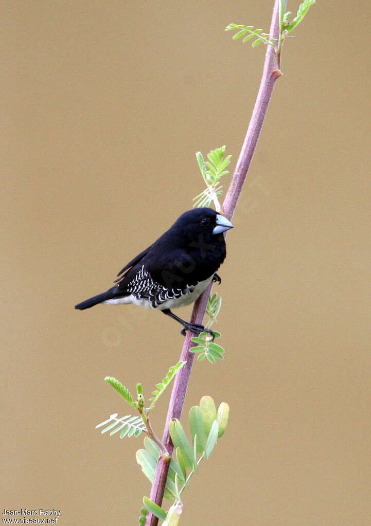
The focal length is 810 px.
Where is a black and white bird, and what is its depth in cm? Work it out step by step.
Position in the image: (172, 267)
Endpoints: (79, 309), (229, 222)
Size in the image = sqrt((229 - 79)^2 + (309 - 222)^2) = 173 px
Actual size: about 8.7 cm
Distance from the camera = focal length * actual size / size in the image = 810 * 8.7 / 173 = 40.7 cm
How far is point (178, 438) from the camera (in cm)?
28.2
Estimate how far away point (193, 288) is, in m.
0.400
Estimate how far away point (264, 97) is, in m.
0.296
